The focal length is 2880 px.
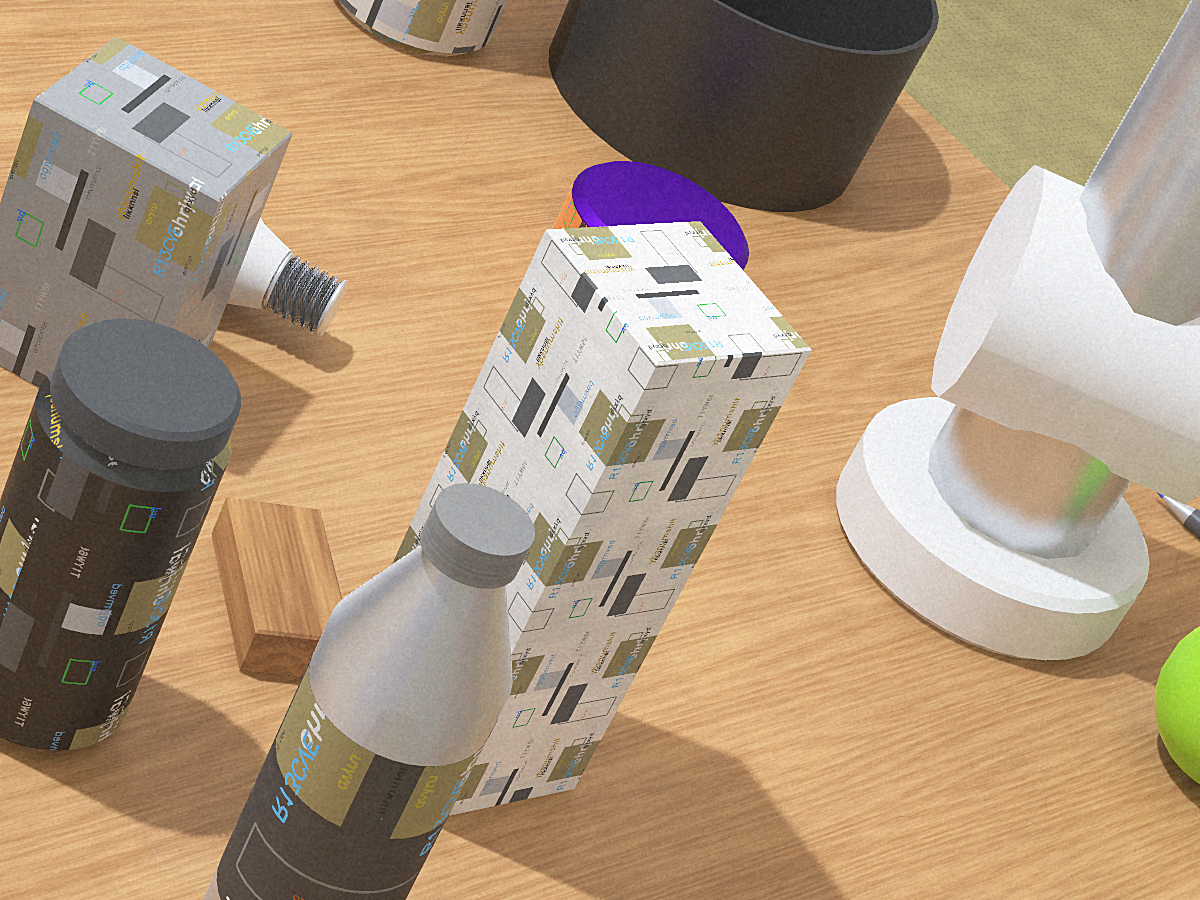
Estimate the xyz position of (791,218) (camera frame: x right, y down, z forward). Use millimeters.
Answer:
(93, -112, 1393)

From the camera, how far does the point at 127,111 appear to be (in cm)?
102.9

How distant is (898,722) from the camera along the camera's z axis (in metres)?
1.118

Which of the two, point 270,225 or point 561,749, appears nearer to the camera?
point 561,749

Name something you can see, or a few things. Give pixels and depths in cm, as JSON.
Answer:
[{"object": "bottle", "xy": [386, 716], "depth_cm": 82.4}, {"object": "jar", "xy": [104, 522], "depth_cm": 86.8}]

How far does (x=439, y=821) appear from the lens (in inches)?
34.02

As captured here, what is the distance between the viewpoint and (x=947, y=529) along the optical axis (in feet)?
3.840

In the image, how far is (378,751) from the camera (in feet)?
2.728

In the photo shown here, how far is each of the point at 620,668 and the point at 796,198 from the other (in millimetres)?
469

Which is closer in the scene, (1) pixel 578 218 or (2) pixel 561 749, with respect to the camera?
(2) pixel 561 749

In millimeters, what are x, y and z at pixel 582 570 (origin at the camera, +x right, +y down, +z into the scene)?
(-6, 38, 919)

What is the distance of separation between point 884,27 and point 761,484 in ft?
1.117

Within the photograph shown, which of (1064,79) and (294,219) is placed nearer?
(294,219)

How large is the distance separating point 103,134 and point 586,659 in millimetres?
253

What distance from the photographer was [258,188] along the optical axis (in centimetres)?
105.5

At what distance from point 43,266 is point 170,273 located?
0.168ft

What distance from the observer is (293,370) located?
1.143 metres

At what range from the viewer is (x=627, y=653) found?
38.20 inches
